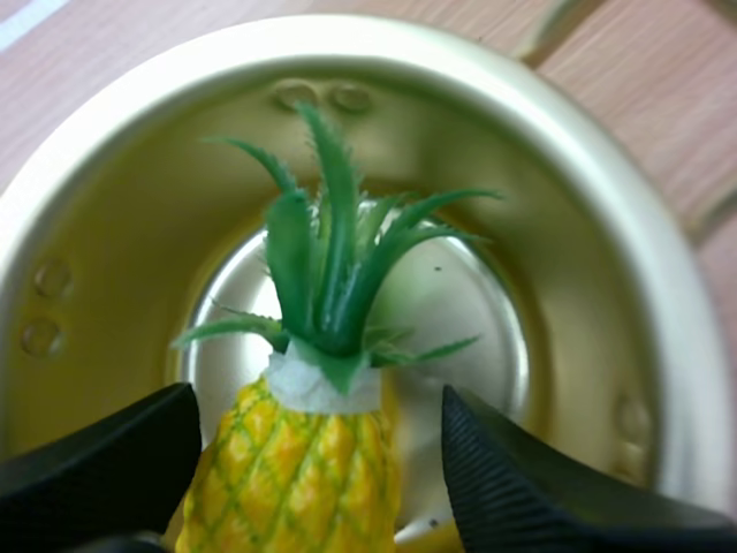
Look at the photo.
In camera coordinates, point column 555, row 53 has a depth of 6.6 inches.
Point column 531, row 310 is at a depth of 5.9 inches.
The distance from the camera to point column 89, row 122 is 4.2 inches.
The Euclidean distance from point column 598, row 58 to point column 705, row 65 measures 1.4 inches.
